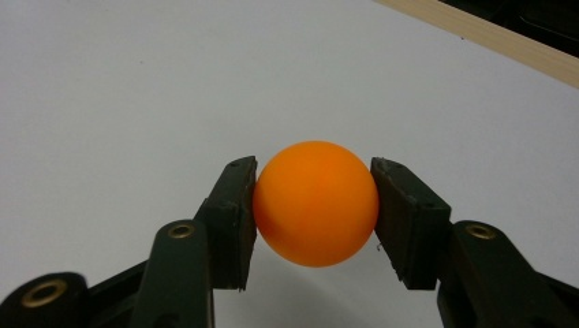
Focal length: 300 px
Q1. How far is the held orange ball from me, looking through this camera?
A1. About 8.1 cm.

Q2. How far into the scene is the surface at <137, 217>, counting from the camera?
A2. About 16.0 cm.

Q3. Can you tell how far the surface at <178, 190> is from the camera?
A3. About 17.0 cm.

